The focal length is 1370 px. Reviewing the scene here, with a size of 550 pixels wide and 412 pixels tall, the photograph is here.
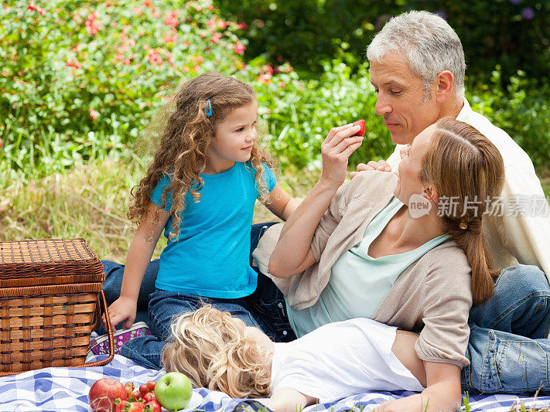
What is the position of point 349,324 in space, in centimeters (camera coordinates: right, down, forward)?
(29, 46, 527)

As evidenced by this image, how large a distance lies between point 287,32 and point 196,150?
1115cm

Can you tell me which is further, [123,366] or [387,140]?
[387,140]

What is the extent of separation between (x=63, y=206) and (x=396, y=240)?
14.8ft

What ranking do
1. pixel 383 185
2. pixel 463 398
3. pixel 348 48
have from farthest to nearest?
pixel 348 48, pixel 383 185, pixel 463 398

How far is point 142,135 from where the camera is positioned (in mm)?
6623

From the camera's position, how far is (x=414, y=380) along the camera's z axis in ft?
16.8

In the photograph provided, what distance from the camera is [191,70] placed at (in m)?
11.3

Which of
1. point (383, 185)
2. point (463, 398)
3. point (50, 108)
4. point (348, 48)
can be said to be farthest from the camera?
point (348, 48)

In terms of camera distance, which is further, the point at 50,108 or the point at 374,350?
the point at 50,108

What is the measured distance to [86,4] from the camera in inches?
445

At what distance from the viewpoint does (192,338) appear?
5.24m

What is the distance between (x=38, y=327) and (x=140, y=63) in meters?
5.67

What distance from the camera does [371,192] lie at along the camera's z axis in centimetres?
580

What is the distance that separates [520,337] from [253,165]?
1699mm

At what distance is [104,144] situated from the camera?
34.2ft

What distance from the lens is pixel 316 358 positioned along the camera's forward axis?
16.7 feet

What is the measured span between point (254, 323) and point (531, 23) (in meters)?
10.9

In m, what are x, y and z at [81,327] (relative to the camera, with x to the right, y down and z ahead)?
(-0.81, 0.51, 5.77)

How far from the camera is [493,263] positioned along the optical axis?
584cm

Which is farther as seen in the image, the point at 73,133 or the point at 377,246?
the point at 73,133

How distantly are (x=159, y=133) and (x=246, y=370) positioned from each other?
5.64ft

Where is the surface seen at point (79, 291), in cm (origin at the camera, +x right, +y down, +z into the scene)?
(-81, 35, 567)
